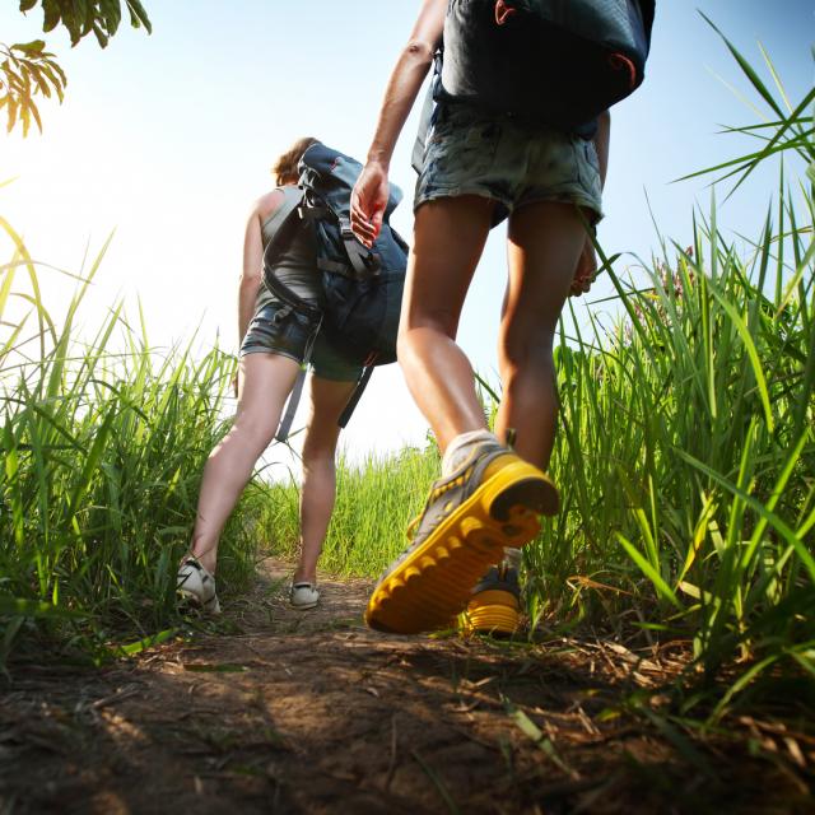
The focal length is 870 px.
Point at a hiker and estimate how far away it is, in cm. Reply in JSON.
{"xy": [270, 394], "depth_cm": 267.9}
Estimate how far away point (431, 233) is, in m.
1.915
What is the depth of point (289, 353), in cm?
273.2
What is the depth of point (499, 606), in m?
1.784
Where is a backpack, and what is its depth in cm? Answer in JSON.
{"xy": [340, 268], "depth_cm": 279.0}
